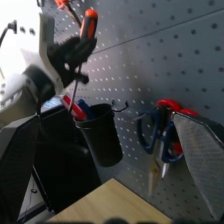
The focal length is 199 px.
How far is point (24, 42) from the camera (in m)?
0.23
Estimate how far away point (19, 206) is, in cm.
7.5
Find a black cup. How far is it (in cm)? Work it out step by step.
Location: (100, 134)
Edges: (87, 144), (115, 128)
Size in pixels = sqrt((115 - 87)^2 + (144 - 128)^2) = 32 px
Physical size ≈ 6.5 cm
Depth = focal length * physical size / size in pixels = 199 * 6.5 / 32 = 40.4 cm
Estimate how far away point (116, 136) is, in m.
0.40
